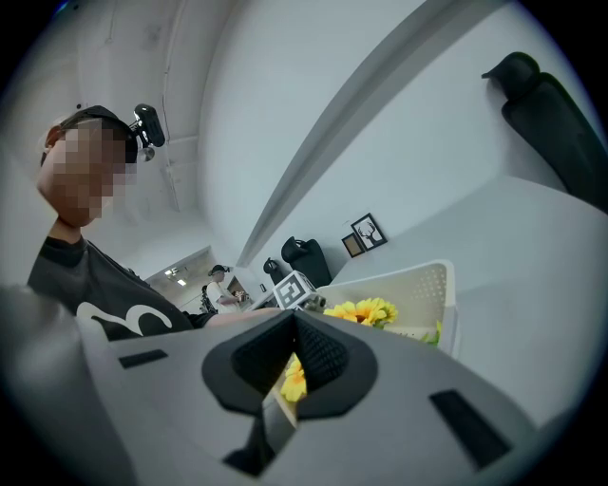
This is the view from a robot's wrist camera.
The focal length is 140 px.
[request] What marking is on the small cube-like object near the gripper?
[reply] A black and white square marker pattern
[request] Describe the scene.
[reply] A wide fisheye view looks past a dark gripper toward yellow flowers in and around a pale perforated basket. A person in a dark shirt and cap, with a device mounted on the head, stands at the left, and another person in a white top is farther back. The room has plain white walls, with framed pictures and black chairs in view.
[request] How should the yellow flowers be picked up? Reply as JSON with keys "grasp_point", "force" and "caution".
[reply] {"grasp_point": "the stem, below the bloom", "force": "gentle", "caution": "avoid crushing or pulling off the petals"}
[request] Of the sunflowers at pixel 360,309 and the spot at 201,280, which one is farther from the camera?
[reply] the spot at 201,280
